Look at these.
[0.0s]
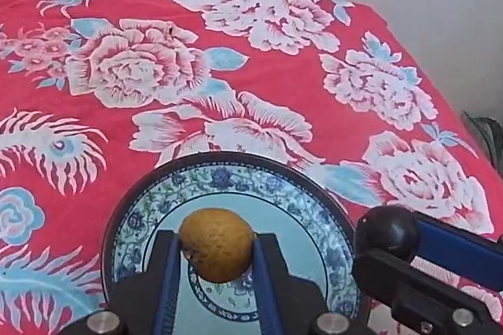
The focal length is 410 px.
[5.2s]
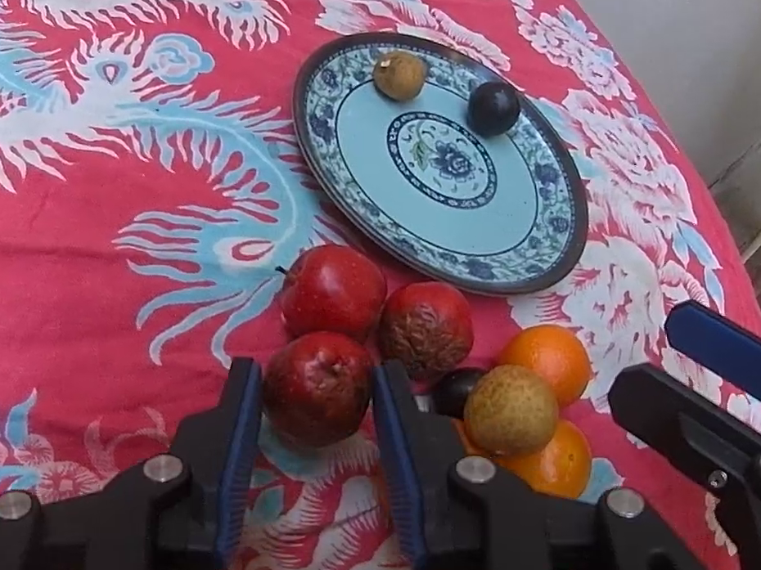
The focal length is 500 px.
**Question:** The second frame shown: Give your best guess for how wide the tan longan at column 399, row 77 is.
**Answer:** 2.5 cm

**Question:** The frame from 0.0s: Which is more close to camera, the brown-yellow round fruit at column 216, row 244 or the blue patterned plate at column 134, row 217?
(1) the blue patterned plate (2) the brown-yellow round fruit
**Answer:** (2) the brown-yellow round fruit

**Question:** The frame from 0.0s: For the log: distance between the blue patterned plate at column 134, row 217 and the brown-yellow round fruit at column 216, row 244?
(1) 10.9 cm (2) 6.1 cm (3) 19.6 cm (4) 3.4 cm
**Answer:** (1) 10.9 cm

